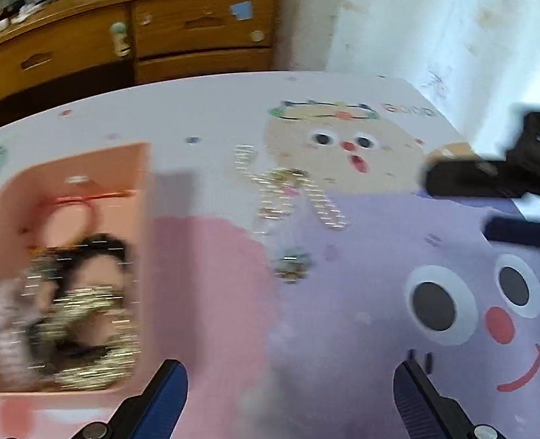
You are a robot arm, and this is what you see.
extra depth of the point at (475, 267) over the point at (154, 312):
4.5 centimetres
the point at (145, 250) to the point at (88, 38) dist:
69.3 centimetres
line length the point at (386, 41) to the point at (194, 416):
54.6 centimetres
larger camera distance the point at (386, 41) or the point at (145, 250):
the point at (386, 41)
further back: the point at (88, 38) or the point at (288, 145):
the point at (88, 38)
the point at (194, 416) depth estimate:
16.1 centimetres
